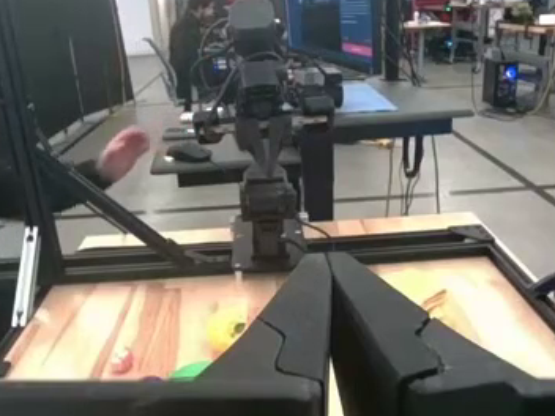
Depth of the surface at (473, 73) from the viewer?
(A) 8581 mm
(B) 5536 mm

B

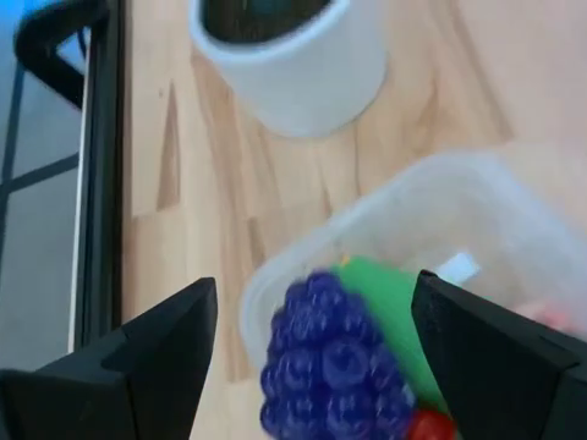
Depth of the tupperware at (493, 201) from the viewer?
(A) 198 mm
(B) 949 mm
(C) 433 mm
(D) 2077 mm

A

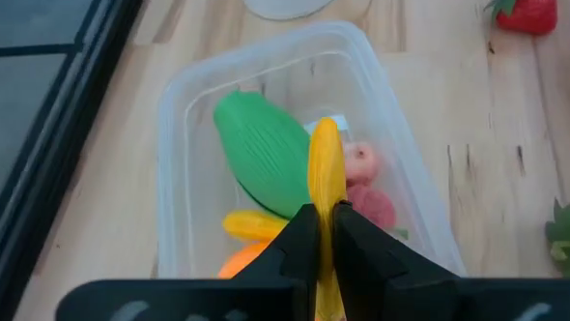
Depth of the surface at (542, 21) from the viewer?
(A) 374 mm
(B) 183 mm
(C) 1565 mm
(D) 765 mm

B

